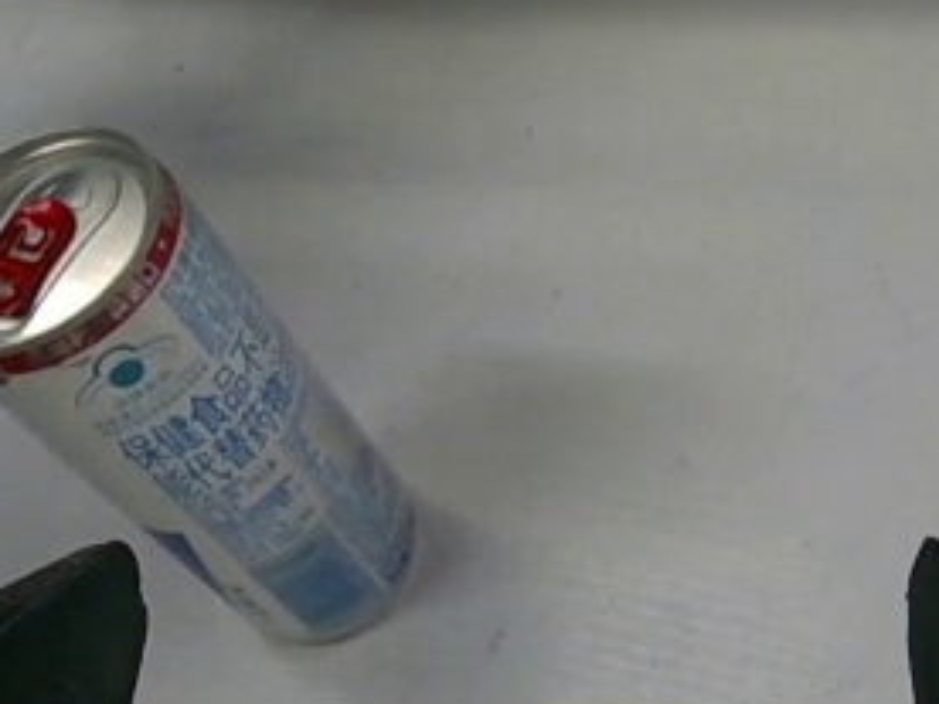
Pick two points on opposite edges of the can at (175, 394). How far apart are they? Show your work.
Real span ≈ 4.9 cm
Edges: (88, 482), (264, 306)
Apparent span = sqrt((264 - 88)^2 + (482 - 306)^2) = 249 px
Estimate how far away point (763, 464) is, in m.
0.33
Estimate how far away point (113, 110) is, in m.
0.47
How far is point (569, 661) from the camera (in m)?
0.32
